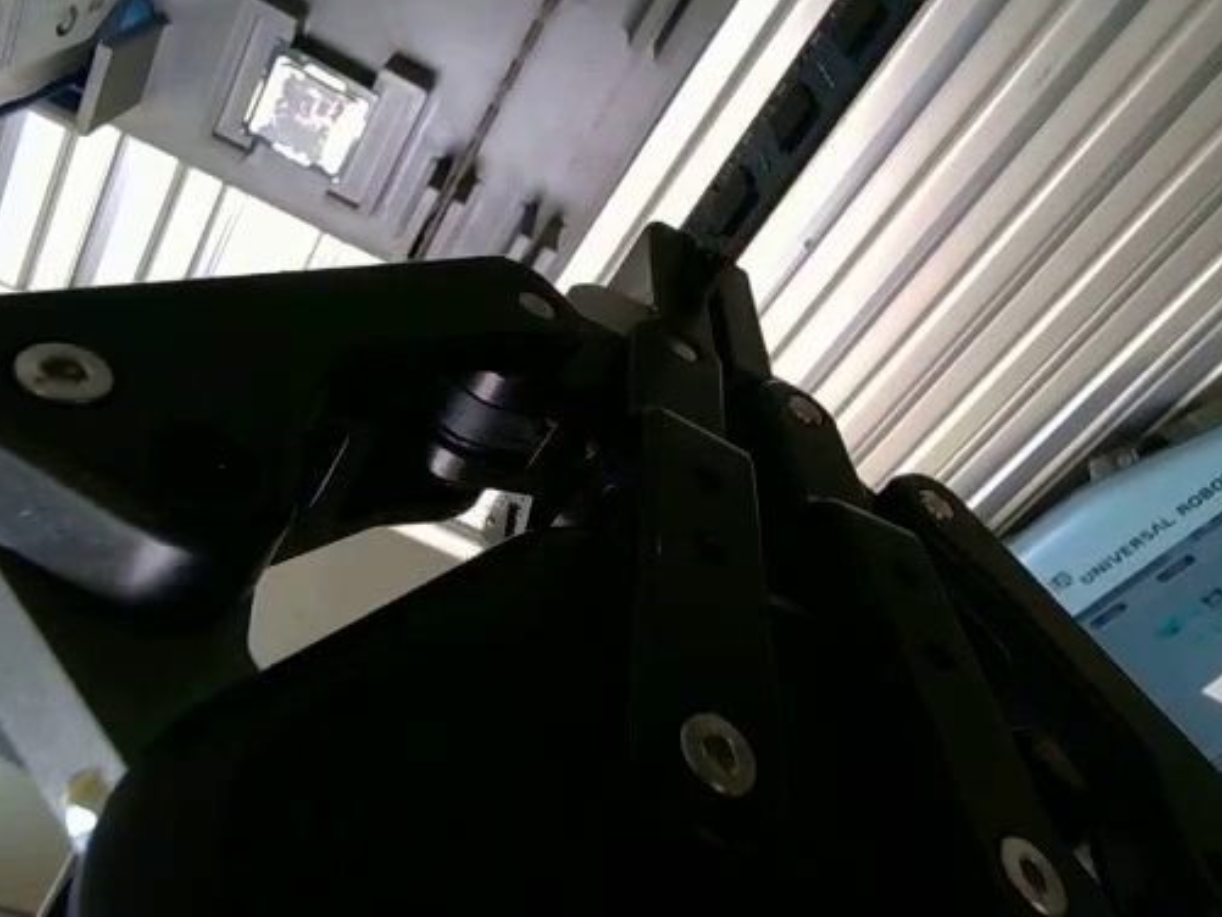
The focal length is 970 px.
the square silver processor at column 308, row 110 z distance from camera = 328mm.
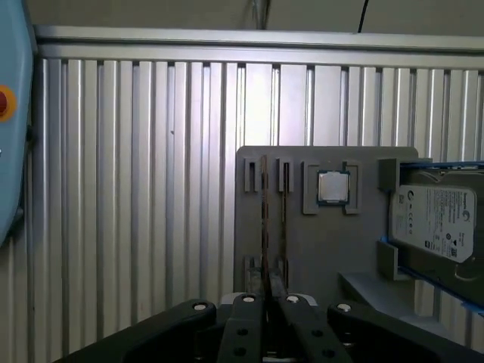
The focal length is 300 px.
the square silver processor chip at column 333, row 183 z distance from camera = 322mm.
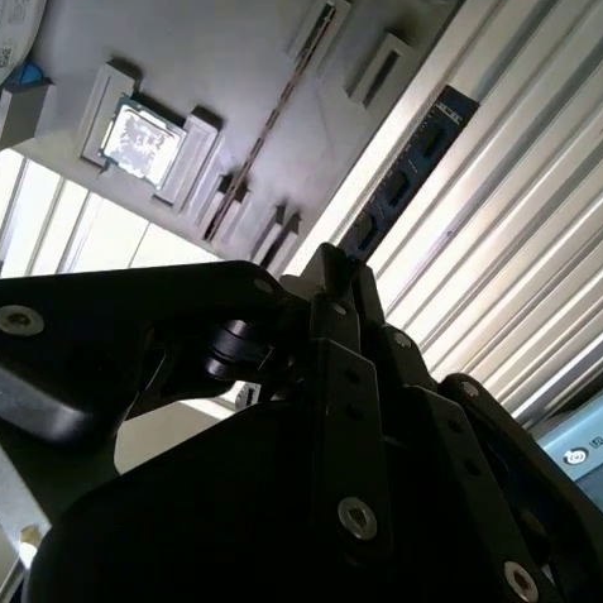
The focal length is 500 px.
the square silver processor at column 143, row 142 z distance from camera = 266mm.
